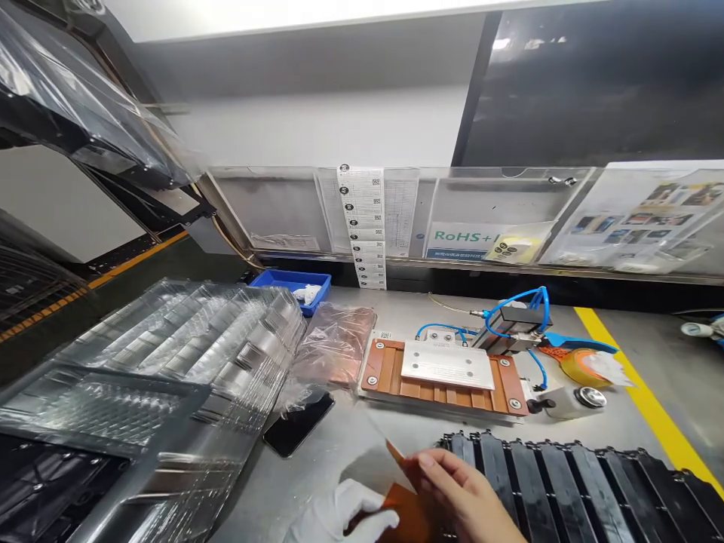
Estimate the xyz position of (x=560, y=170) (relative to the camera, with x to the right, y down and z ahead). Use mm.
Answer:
(341, -231, 401)

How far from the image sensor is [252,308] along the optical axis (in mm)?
566

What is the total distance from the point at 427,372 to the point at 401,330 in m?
0.206

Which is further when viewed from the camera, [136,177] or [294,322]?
[294,322]

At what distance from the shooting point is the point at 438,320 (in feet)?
2.328

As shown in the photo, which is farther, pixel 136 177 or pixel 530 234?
pixel 530 234

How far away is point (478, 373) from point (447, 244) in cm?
37.7

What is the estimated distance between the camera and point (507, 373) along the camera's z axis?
46.9 centimetres

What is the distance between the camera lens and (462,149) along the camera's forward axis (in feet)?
1.424

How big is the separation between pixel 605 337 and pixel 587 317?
0.256ft

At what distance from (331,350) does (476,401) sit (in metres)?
0.327

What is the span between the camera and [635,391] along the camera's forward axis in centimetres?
50.8

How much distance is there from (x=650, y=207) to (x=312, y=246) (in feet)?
2.389

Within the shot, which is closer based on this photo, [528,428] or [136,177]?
[136,177]

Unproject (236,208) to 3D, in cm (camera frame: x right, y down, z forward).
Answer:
(-33.2, -22.2, 64.3)

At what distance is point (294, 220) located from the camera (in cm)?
62.6

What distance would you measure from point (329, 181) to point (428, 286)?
1.410 meters

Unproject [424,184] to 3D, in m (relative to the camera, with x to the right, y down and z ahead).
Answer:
(0.126, -0.232, 0.476)

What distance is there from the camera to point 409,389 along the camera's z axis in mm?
458

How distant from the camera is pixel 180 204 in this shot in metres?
0.509

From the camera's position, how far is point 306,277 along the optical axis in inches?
31.92
